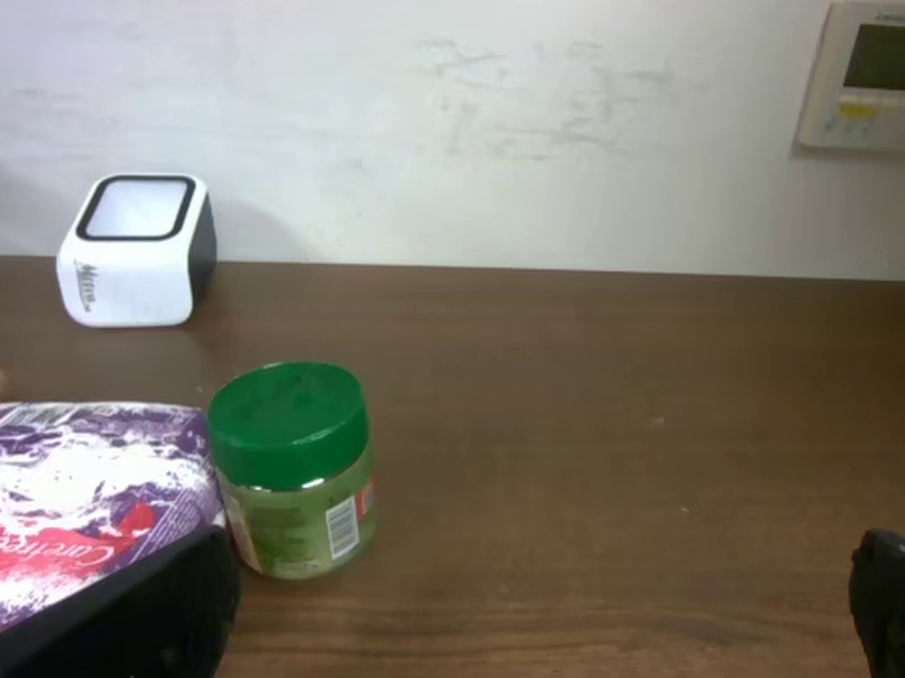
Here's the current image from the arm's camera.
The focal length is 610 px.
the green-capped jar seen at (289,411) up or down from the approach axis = down
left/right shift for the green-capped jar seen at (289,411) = 0.110 metres to the left
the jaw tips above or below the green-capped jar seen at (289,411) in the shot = below
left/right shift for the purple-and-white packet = 0.194 metres to the left
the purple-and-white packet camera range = 0.253 metres
